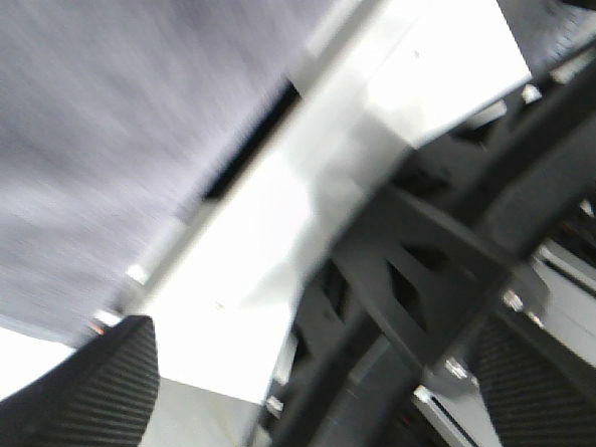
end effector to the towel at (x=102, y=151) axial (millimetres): 71
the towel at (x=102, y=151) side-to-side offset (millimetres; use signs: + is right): -75
